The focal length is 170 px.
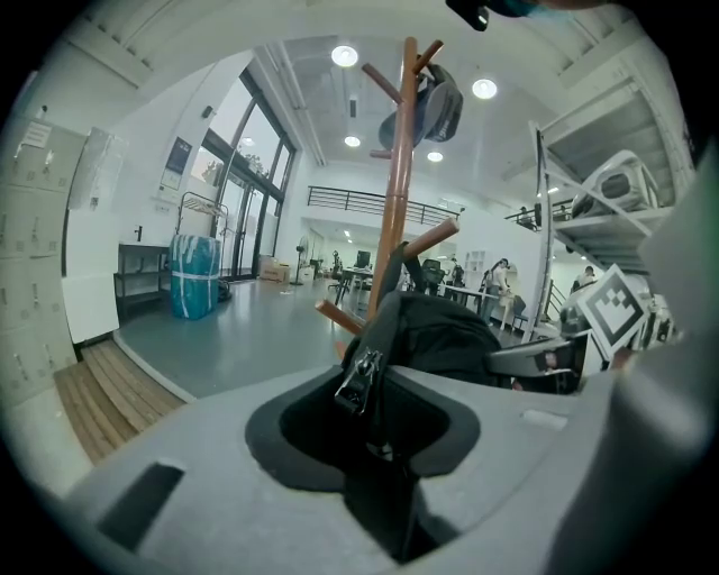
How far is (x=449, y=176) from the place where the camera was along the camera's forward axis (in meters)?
4.884

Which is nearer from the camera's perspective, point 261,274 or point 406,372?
point 406,372

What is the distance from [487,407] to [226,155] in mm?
4002

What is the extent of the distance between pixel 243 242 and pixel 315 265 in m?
2.423

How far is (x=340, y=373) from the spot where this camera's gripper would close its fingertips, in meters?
0.023

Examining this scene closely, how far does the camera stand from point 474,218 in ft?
15.098

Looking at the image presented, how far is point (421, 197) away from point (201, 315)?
6357mm

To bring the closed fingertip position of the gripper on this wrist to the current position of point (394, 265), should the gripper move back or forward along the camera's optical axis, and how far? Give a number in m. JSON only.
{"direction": "forward", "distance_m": 0.075}

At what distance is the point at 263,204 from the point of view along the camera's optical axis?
3.864 meters

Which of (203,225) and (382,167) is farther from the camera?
(382,167)

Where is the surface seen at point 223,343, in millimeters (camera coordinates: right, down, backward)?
(-1234, 535, -1260)

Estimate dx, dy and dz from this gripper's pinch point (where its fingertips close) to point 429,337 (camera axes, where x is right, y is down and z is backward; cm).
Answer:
(5.2, -0.8, -2.5)

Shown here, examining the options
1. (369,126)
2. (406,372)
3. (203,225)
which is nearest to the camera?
(406,372)

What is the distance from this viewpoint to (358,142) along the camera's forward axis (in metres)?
4.336

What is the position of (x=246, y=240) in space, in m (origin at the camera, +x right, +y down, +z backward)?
(-2.716, -1.055, -3.619)

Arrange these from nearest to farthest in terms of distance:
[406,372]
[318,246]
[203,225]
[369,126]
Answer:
[406,372], [203,225], [369,126], [318,246]

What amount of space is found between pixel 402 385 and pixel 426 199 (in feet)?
20.912

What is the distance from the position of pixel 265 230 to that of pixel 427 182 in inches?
213.60

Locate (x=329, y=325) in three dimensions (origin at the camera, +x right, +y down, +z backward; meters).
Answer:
(-0.390, 0.546, -2.219)

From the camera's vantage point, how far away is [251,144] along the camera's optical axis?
273.2 cm

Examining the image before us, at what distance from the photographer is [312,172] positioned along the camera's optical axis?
212.47 inches

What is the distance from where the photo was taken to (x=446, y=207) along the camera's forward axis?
5223 millimetres

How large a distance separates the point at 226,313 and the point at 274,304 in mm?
800

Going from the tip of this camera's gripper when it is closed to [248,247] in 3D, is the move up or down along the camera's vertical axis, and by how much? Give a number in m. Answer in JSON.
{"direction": "up", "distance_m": 0.969}

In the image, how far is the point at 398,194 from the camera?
0.221m

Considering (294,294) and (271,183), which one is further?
(271,183)

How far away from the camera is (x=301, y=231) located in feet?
17.902
